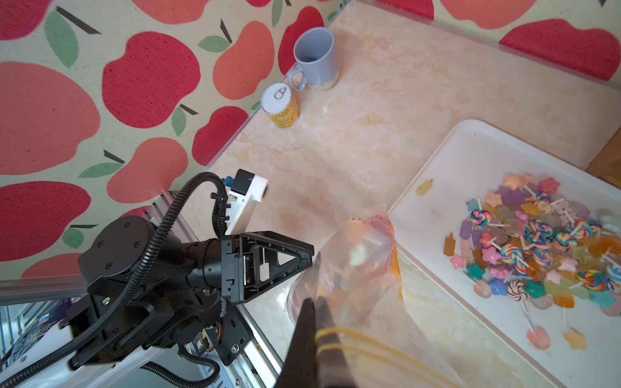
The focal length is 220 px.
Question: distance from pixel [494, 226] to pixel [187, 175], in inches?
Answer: 27.4

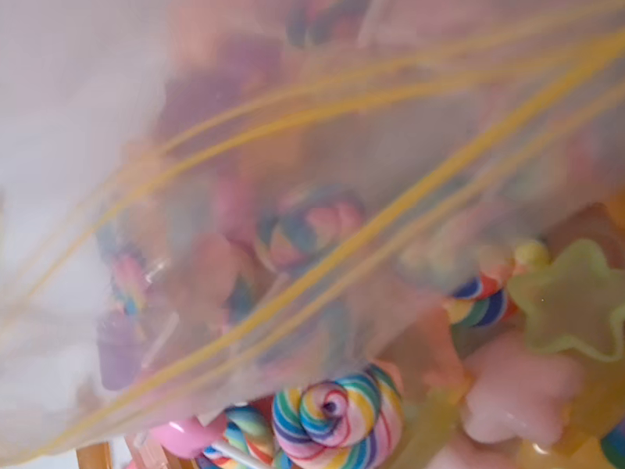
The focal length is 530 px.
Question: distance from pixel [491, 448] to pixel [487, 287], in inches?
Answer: 1.4

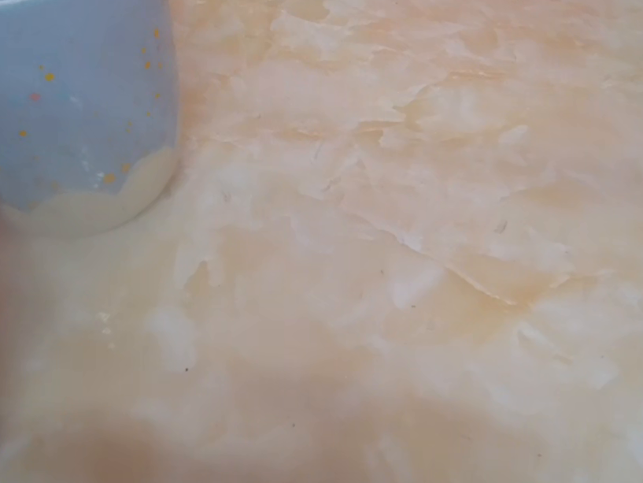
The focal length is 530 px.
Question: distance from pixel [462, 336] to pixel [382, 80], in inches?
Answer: 5.4

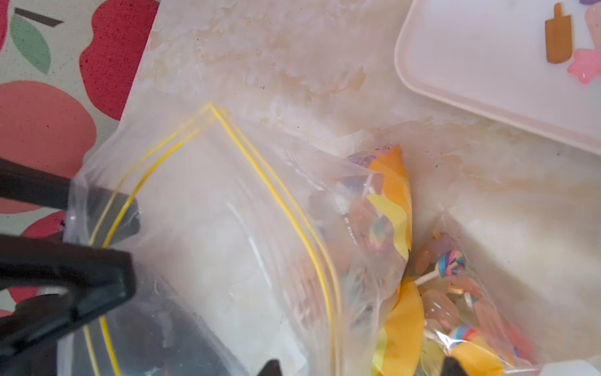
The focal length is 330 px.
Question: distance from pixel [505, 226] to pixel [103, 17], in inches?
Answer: 23.0

